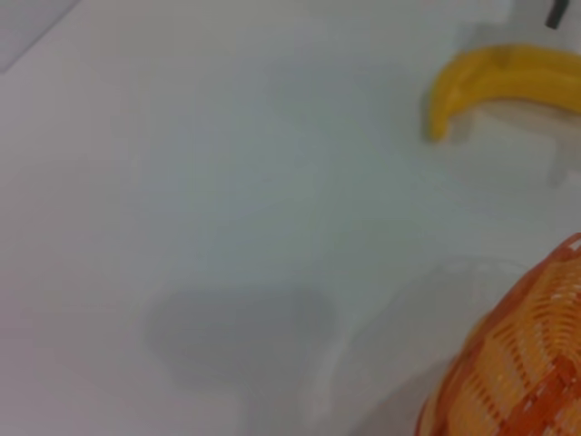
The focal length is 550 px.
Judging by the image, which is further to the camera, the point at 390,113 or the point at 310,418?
the point at 390,113

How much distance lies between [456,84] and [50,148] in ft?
1.004

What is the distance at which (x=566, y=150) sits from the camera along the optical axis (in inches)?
16.13

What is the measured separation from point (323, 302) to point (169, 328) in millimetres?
92

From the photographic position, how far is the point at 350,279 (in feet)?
1.120

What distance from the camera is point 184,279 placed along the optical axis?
13.41 inches

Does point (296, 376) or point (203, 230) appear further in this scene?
point (203, 230)

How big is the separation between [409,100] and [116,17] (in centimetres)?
27.1

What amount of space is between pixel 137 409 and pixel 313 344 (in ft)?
0.330

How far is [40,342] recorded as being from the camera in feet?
1.037

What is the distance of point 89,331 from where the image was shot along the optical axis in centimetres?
32.0

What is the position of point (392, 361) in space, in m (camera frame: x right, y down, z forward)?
(0.060, 0.079, 0.310)

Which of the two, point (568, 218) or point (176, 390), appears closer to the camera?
point (176, 390)

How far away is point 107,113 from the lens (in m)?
0.428

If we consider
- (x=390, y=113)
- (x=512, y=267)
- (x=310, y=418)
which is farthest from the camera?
(x=390, y=113)

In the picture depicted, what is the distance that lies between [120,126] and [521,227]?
29.5 cm

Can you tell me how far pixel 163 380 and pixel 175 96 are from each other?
0.760ft

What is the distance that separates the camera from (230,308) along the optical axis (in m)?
0.329

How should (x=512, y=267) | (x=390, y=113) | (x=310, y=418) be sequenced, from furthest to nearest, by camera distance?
(x=390, y=113) > (x=512, y=267) > (x=310, y=418)

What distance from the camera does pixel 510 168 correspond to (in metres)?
0.398

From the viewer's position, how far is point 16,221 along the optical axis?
1.204 ft

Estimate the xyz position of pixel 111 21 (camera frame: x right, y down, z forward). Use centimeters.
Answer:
(-15.4, -17.7, 49.6)

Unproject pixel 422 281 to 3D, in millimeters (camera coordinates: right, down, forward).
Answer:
(85, 37, 342)
